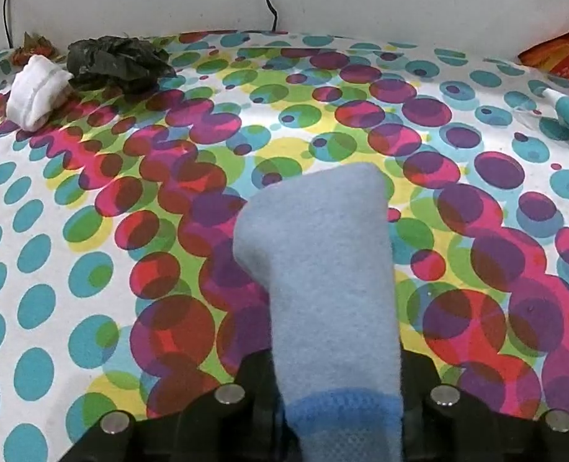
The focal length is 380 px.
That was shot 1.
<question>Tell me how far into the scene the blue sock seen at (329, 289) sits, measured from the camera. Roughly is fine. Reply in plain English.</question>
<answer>Roughly 8 centimeters.</answer>
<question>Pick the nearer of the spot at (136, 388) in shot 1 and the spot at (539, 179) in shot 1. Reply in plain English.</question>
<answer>the spot at (136, 388) in shot 1</answer>
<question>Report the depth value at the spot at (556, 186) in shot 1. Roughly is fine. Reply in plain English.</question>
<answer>Looks like 16 centimeters.</answer>
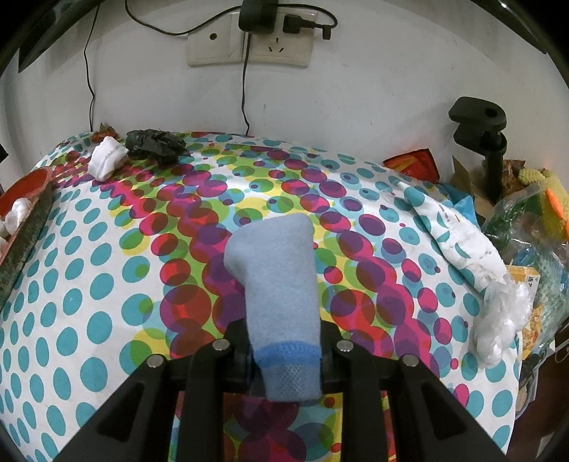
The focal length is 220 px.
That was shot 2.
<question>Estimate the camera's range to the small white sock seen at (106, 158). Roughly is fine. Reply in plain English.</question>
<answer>Around 19 centimeters.</answer>
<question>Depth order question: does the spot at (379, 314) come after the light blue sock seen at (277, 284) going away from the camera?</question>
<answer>yep</answer>
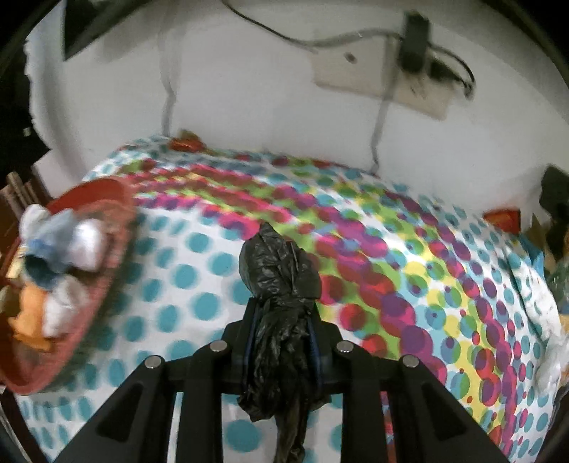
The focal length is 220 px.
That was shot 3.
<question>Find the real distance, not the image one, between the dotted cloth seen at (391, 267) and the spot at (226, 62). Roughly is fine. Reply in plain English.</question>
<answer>My estimate is 34 centimeters.</answer>
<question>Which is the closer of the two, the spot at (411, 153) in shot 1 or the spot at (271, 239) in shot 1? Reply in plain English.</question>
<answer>The spot at (271, 239) in shot 1 is the nearer one.</answer>
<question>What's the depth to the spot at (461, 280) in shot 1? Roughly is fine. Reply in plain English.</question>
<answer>About 14 centimeters from the camera.</answer>
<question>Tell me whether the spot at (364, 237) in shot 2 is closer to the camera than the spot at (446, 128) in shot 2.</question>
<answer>yep</answer>
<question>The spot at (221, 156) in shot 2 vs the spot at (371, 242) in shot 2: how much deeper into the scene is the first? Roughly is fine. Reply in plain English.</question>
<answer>Looks like 7 centimeters.</answer>
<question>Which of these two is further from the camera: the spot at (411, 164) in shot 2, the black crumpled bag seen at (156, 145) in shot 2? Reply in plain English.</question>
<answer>Farther: the spot at (411, 164) in shot 2</answer>
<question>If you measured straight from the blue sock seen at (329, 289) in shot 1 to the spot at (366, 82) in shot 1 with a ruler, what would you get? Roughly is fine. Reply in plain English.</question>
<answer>Straight line: 19 centimeters.</answer>
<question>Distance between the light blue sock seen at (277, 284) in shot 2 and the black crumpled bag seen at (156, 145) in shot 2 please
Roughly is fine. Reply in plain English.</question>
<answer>The distance is about 20 centimeters.</answer>
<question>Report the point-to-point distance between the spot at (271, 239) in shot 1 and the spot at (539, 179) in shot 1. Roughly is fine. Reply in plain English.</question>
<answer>roughly 15 centimeters</answer>
